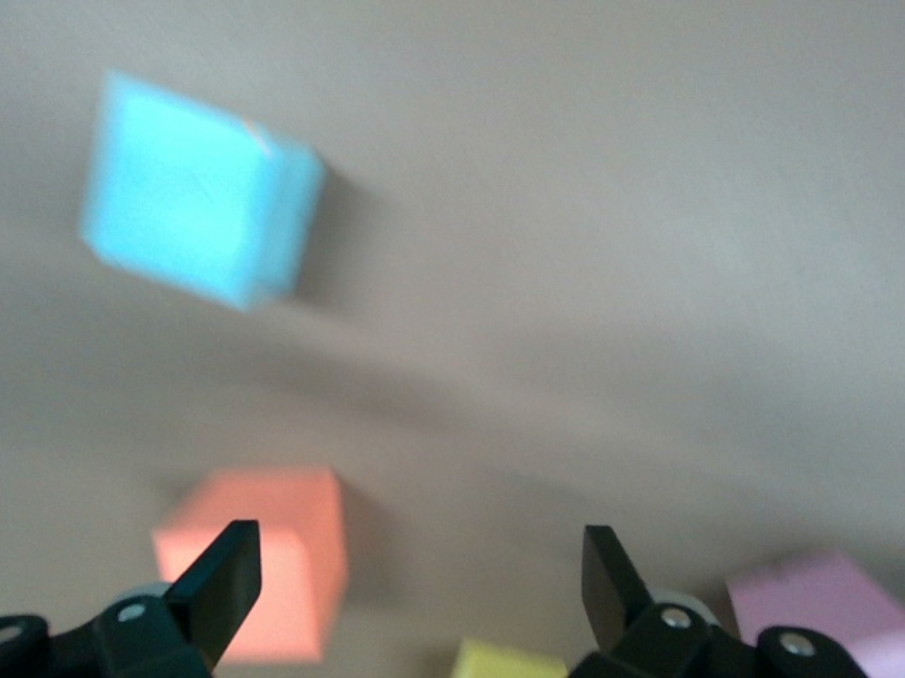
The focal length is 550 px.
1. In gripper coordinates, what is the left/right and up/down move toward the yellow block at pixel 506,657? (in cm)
4cm right and 13cm down
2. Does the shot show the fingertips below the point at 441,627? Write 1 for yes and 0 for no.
0
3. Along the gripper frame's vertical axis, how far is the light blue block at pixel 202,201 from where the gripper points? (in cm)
11cm up
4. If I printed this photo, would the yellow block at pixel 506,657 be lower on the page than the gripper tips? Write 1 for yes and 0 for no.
1
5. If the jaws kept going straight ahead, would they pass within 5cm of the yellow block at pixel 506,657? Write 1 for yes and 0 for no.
0
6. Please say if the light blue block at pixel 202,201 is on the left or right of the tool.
left
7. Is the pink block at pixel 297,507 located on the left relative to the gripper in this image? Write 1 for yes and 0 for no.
1
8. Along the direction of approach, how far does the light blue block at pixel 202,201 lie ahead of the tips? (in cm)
approx. 4cm
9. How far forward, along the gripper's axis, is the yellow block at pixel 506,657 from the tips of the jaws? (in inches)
approx. 5in
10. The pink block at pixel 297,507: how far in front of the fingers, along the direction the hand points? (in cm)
approx. 8cm
